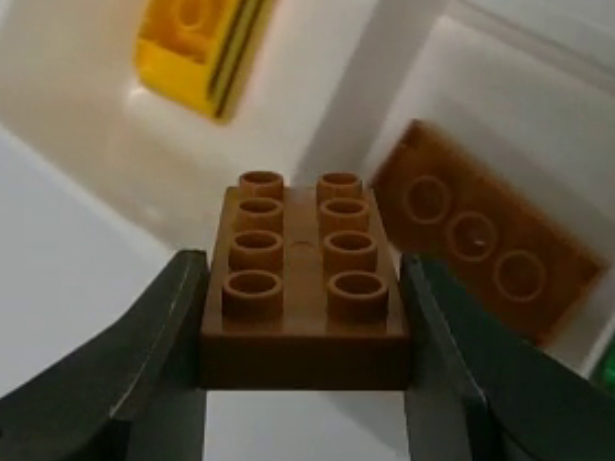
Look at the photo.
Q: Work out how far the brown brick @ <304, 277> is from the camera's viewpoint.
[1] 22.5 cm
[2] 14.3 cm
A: [2]
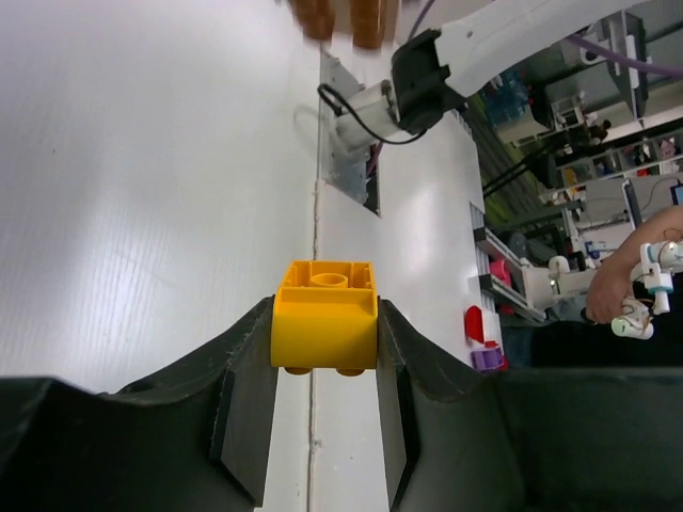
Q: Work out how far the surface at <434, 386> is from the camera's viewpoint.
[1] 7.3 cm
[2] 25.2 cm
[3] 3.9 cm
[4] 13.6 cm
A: [1]
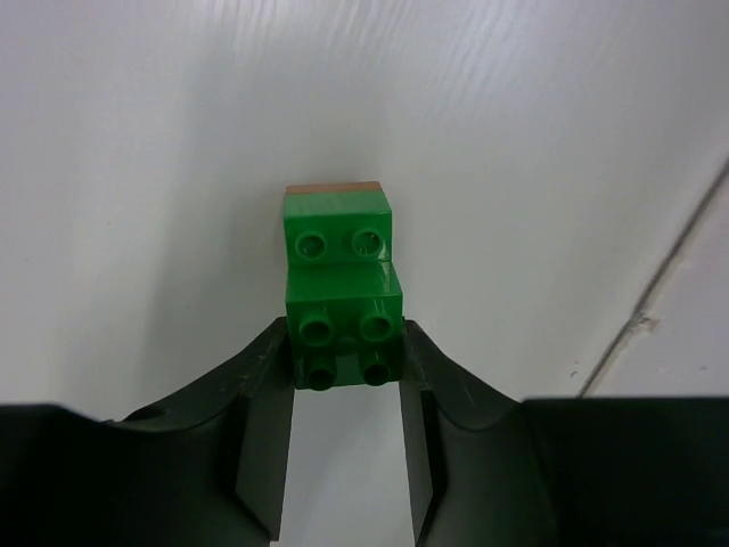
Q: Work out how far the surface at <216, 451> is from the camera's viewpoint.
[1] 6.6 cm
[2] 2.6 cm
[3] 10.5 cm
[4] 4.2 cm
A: [1]
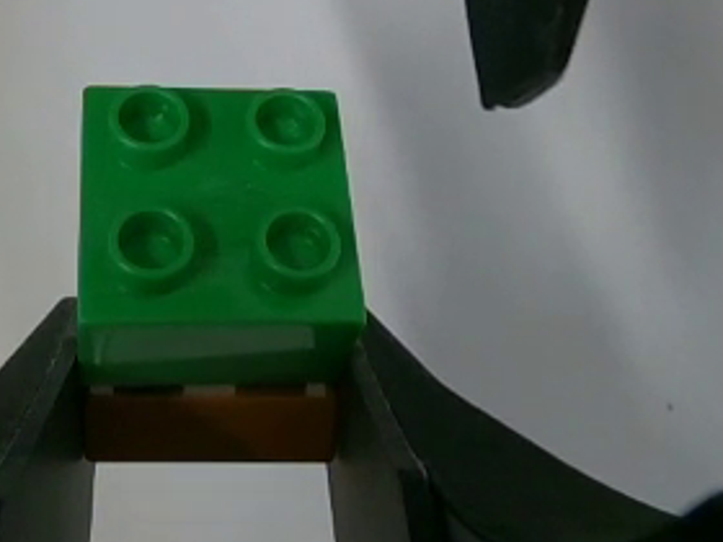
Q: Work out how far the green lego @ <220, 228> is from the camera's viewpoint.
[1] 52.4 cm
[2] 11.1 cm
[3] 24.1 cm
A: [2]
